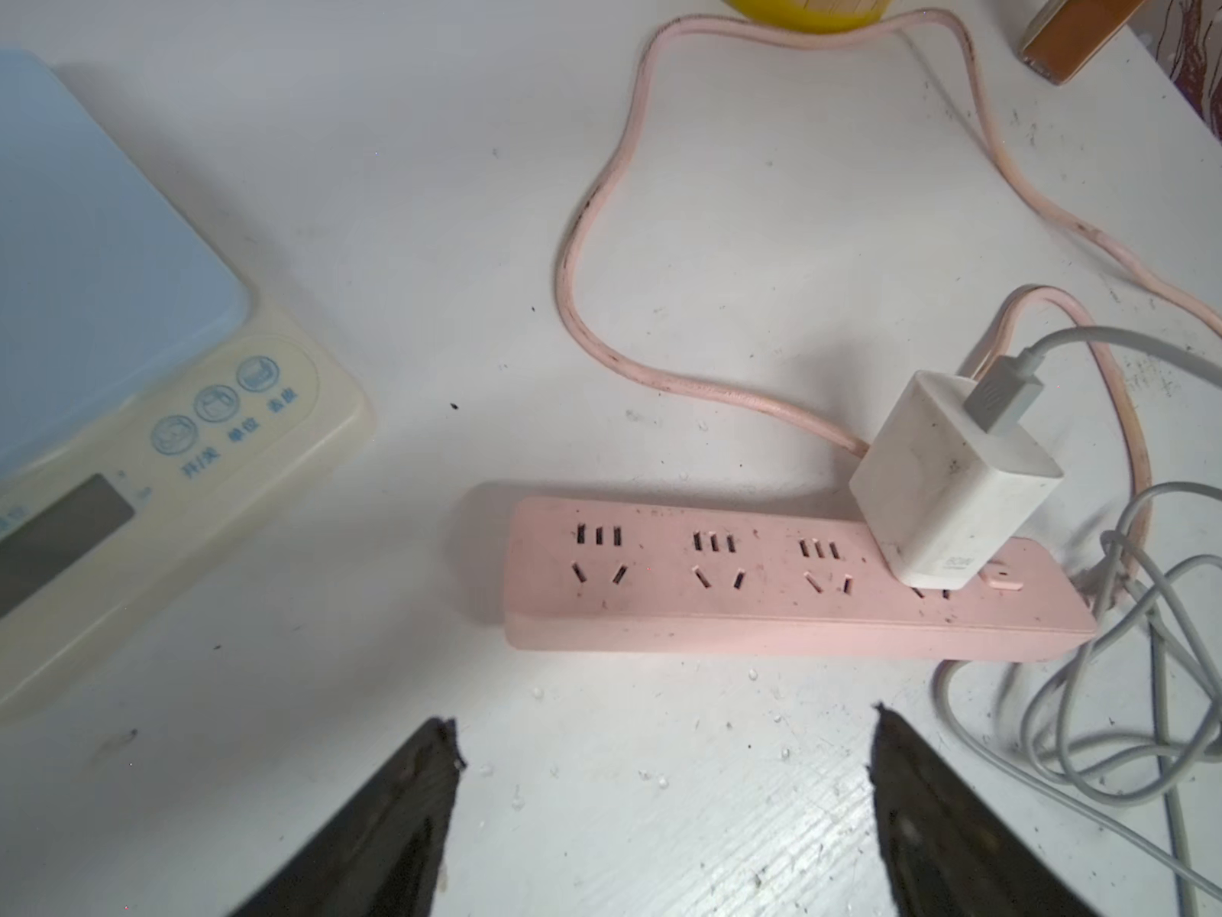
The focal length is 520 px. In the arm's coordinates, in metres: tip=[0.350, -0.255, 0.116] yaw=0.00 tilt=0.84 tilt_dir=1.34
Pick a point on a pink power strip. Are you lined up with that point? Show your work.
Pink power strip: at (628, 578)
Spot straight below the gripper: (584, 693)
Gap right in the image ≈ 0.009 m
Gap up in the image ≈ 0.035 m
Image right, in the arm's axes = (cos(yaw), sin(yaw)) = (cos(0.00), sin(0.00)) = (1.000, 0.000)
Image up, in the arm's axes = (-sin(yaw), cos(yaw)) = (0.000, 1.000)
Move = gap right × image right + gap up × image up = 0.009 × (1.000, 0.000) + 0.035 × (0.000, 1.000) = (0.009, 0.035) m
New position = tip + move = (0.350, -0.255) + (0.009, 0.035) = (0.359, -0.220) m
Distance to move = √(0.009² + 0.035²) = 0.036 m
Lined up (within 0.02 m)? 0.036 ≥ 0.02, so no
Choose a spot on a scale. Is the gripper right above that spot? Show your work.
Scale: at (134, 409)
Spot straight below the gripper: (584, 693)
Gap right in the image ≈ -0.150 m
Gap up in the image ≈ 0.083 m
Image right, in the arm's axes = (cos(yaw), sin(yaw)) = (cos(0.00), sin(0.00)) = (1.000, 0.000)
Image up, in the arm's axes = (-sin(yaw), cos(yaw)) = (0.000, 1.000)
Move = gap right × image right + gap up × image up = -0.150 × (1.000, 0.000) + 0.083 × (0.000, 1.000) = (-0.150, 0.083) m
New position = tip + move = (0.350, -0.255) + (-0.150, 0.083) = (0.200, -0.172) m
Distance to move = √((-0.150)² + 0.083²) = 0.171 m
Lined up (within 0.02 m)? 0.171 ≥ 0.02, so no
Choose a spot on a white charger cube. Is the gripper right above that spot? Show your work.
White charger cube: at (949, 485)
Spot straight below the gripper: (584, 693)
Gap right in the image ≈ 0.111 m
Gap up in the image ≈ 0.061 m
Image right, in the arm's axes = (cos(yaw), sin(yaw)) = (cos(0.00), sin(0.00)) = (1.000, 0.000)
Image up, in the arm's axes = (-sin(yaw), cos(yaw)) = (0.000, 1.000)
Move = gap right × image right + gap up × image up = 0.111 × (1.000, 0.000) + 0.061 × (0.000, 1.000) = (0.111, 0.061) m
New position = tip + move = (0.350, -0.255) + (0.111, 0.061) = (0.461, -0.194) m
Distance to move = √(0.111² + 0.061²) = 0.127 m
Lined up (within 0.02 m)? 0.127 ≥ 0.02, so no
